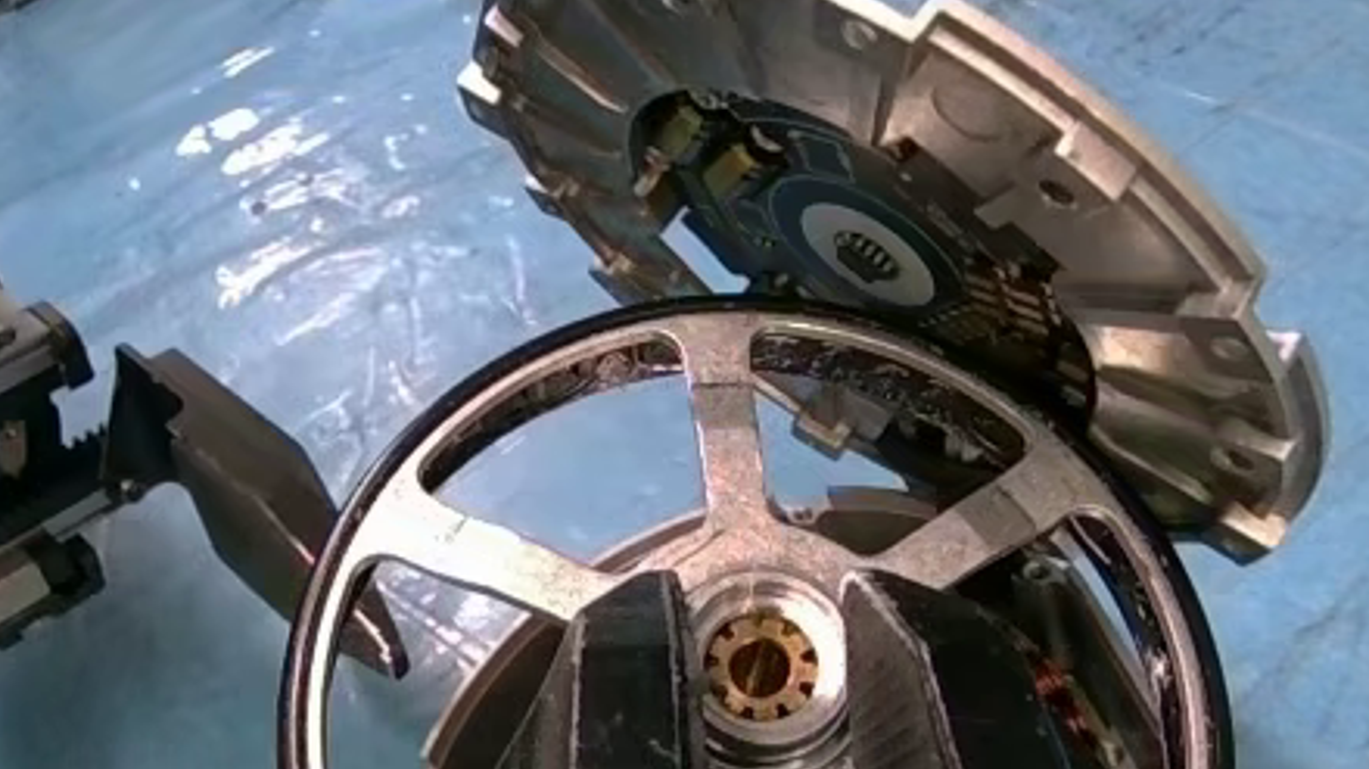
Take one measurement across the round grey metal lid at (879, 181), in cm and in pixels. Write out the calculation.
Physical size ≈ 8.4 cm
Edge pixels: (484, 16), (1310, 362)
Size in pixels = √((1310 − 484)² + (362 − 16)²) = 896 px
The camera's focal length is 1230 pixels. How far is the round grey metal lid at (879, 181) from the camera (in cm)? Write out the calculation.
Distance from the camera = focal length × physical size / size in pixels = 1230 × 8.4 / 896 = 11.5 cm
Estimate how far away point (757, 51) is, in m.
0.106
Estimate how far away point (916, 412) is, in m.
0.119
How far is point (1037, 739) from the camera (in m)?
0.073
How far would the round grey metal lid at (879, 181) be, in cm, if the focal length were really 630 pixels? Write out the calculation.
Distance from the camera = focal length × physical size / size in pixels = 630 × 8.4 / 896 = 5.9 cm
